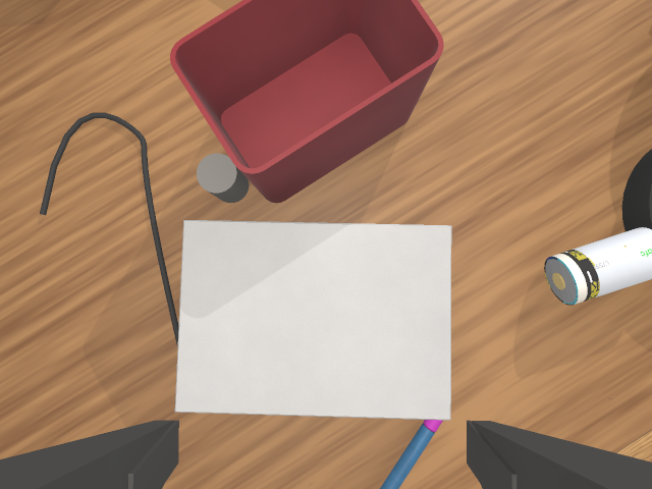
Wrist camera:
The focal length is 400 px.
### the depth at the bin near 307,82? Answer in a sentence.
I'd estimate 28 centimetres.

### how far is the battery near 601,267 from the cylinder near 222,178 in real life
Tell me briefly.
Looks like 24 centimetres.

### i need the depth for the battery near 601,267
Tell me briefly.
Depth: 24 centimetres.

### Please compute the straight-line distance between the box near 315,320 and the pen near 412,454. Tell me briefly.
About 12 centimetres apart.

